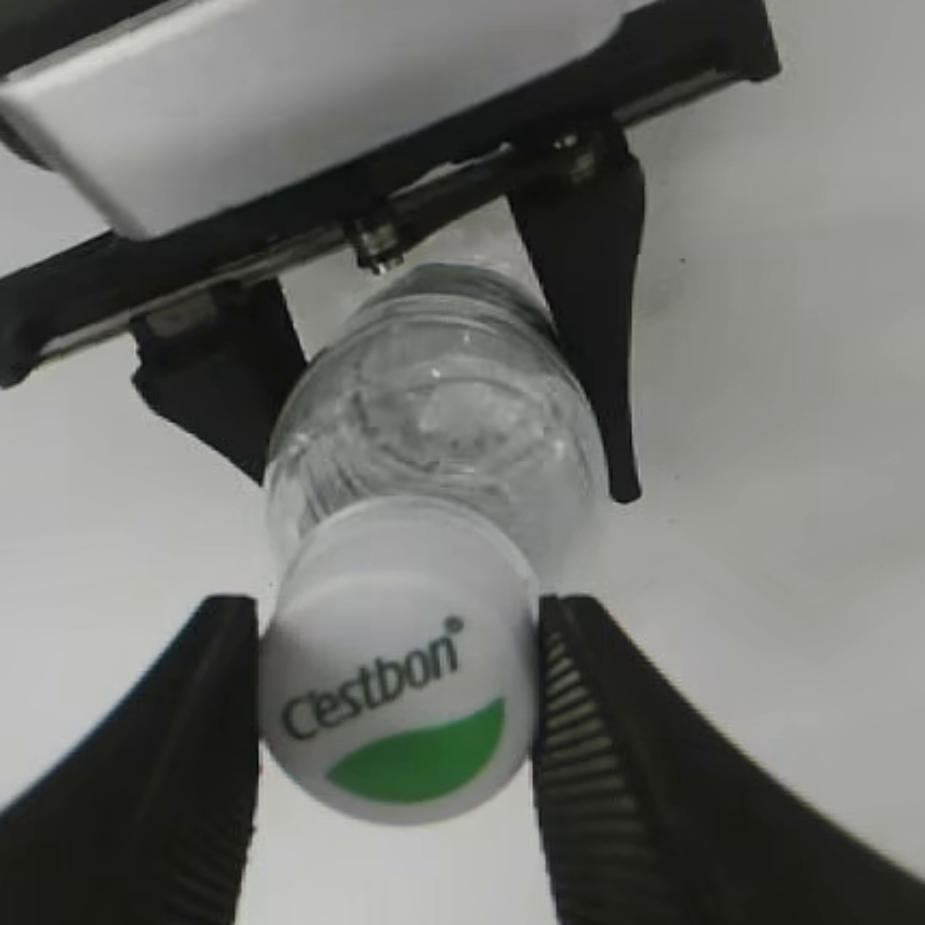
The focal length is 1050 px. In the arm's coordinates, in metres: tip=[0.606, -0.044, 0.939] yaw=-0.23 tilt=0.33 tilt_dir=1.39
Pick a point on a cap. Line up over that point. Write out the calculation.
Cap: pixel (399, 697)
Where the gripper would land: (400, 678)
Gap right in the image ~ 0.000 m
Gap up in the image ~ 0.003 m
Image right, in the arm's axes = (cos(yaw), sin(yaw)) = (cos(-0.23), sin(-0.23)) = (0.974, -0.228)
Image up, in the arm's axes = (-sin(yaw), cos(yaw)) = (0.228, 0.974)
Move = gap right * image right + gap up * image up = 0.000 * (0.974, -0.228) + 0.003 * (0.228, 0.974) = (0.001, 0.003) m
New position = tip + move = (0.606, -0.044) + (0.001, 0.003) = (0.607, -0.041) m
Length of the move = sqrt(0.001**2 + 0.003**2) = 0.003 m
Lined up before the move (within 0.02 m)? 0.003 < 0.02, so yes
